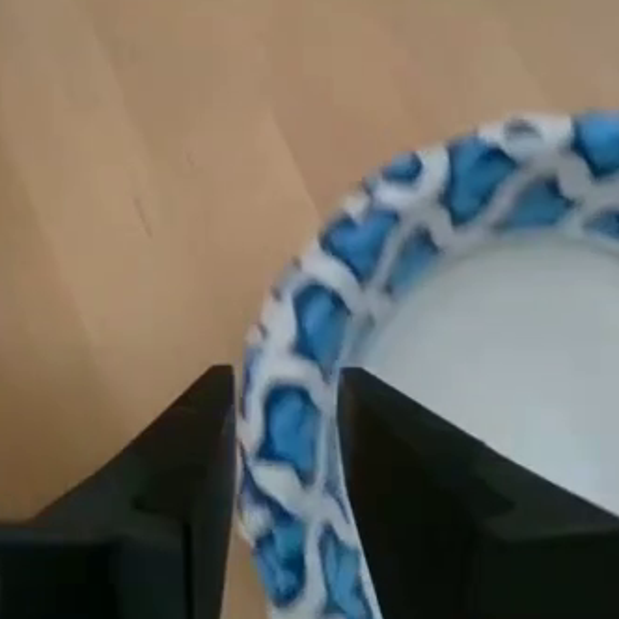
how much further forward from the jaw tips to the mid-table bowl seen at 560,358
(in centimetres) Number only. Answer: 8.4
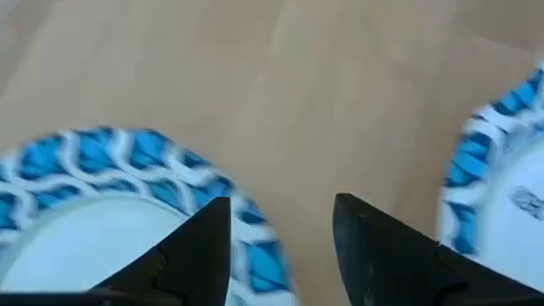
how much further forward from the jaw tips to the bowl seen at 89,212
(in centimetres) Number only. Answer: 7.7
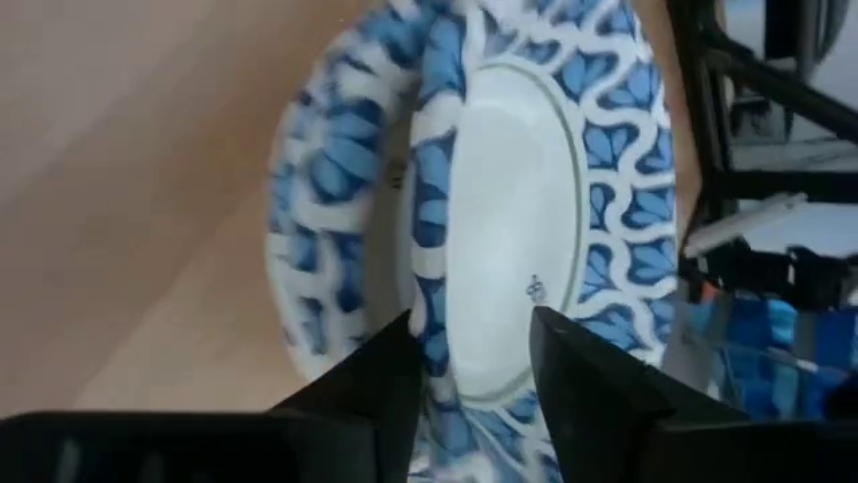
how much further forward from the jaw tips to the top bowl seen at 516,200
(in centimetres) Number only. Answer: 8.3
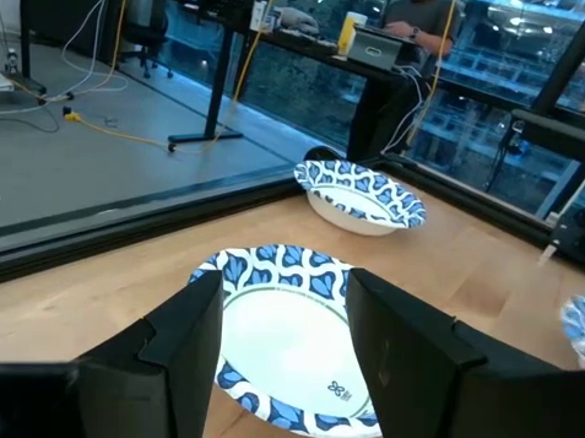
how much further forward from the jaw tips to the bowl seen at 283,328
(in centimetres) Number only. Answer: 17.9
